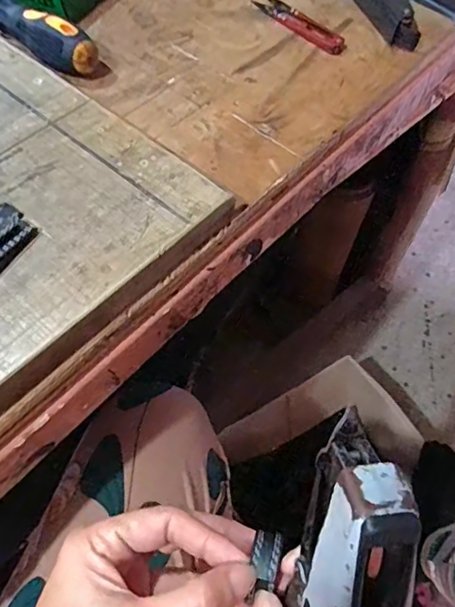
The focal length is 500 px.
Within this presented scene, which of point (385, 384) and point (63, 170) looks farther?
point (385, 384)

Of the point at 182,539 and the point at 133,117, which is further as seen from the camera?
the point at 133,117

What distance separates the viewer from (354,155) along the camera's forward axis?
1.374ft

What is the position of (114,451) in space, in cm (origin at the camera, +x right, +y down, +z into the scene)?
(-8.9, 11.8, 41.3)

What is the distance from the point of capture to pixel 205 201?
0.303m

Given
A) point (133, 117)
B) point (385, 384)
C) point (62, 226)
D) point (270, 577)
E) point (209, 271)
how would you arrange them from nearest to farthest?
point (270, 577), point (62, 226), point (209, 271), point (133, 117), point (385, 384)

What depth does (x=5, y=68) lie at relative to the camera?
36.8 centimetres

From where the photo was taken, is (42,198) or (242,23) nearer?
(42,198)

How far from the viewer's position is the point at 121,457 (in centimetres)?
40.9

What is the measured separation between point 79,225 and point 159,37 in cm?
22.7

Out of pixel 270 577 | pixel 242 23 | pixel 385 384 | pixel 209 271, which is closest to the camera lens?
pixel 270 577

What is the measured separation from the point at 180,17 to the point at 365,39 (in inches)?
6.51

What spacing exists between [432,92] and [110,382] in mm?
422

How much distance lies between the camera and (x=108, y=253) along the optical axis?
286 mm

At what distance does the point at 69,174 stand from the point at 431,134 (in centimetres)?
66.1

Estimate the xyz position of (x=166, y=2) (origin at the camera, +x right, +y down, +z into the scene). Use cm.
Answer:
(-5.5, -27.3, 45.9)

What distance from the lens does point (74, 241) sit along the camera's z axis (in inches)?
11.38

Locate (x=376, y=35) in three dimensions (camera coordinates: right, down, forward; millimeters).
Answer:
(134, -241, 440)

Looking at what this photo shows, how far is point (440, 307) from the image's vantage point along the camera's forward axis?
1229mm

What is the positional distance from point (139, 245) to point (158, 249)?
0.44 inches

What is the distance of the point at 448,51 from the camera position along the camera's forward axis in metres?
0.467

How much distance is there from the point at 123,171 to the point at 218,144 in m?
0.081

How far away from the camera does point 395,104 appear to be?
42.9 cm
